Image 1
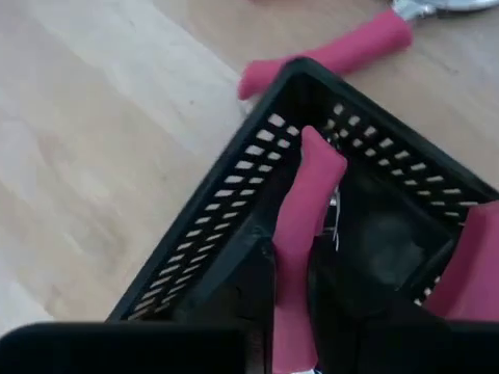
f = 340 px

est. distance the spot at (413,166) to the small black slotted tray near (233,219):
8.5 cm
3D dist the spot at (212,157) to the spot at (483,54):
13.5 cm
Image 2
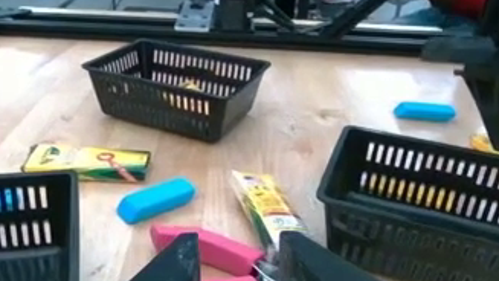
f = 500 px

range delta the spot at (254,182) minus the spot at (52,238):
6.3 cm
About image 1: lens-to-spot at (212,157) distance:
18.2 cm
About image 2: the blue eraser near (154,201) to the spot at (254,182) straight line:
7.6 cm
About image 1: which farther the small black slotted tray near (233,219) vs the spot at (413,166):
the small black slotted tray near (233,219)
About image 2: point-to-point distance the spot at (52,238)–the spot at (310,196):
19.8 cm
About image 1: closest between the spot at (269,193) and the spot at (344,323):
the spot at (344,323)
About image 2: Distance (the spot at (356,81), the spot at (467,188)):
30.5 cm
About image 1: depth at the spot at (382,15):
14.1 cm
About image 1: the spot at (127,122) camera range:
19.5 cm
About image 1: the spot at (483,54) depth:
14.4 cm
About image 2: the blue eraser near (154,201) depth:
35.5 cm
